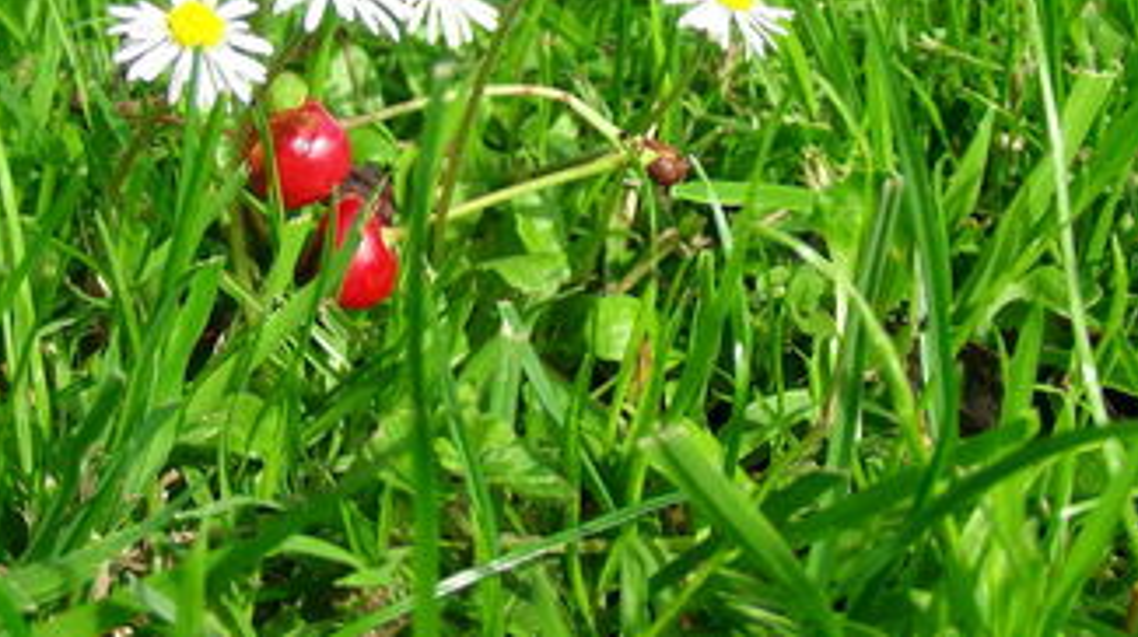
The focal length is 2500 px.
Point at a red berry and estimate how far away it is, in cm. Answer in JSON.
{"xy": [369, 253], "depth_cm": 32.8}
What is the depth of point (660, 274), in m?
0.36
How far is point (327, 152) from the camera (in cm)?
33.5
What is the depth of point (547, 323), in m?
0.35
